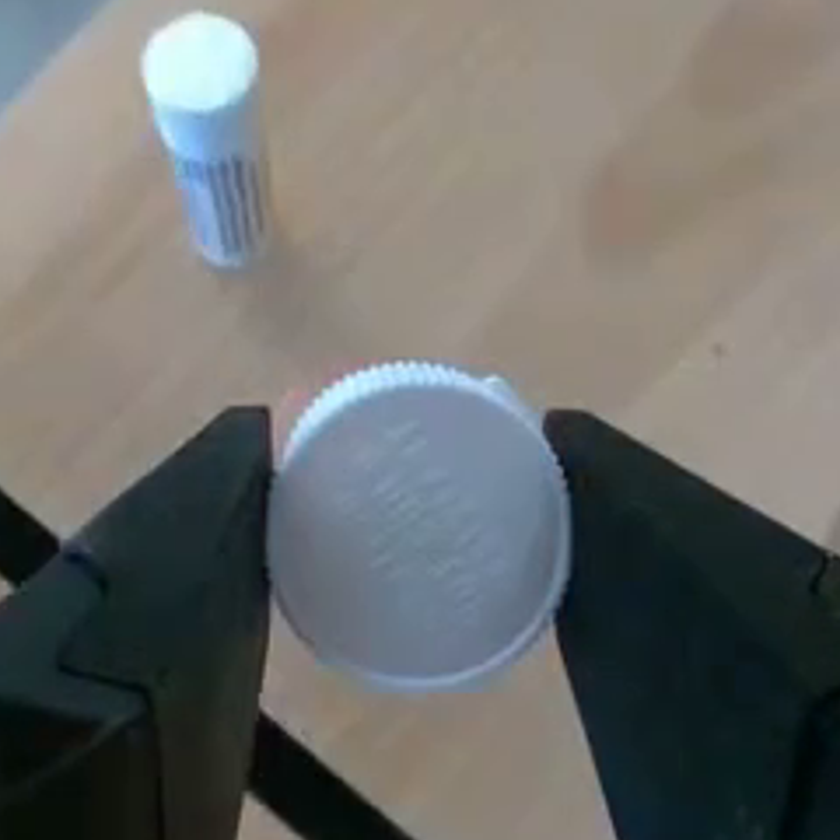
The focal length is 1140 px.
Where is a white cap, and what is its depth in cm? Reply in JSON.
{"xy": [421, 509], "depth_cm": 9.2}
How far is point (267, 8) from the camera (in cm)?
26.8
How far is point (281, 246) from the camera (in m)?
0.248
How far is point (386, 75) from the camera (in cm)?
25.9
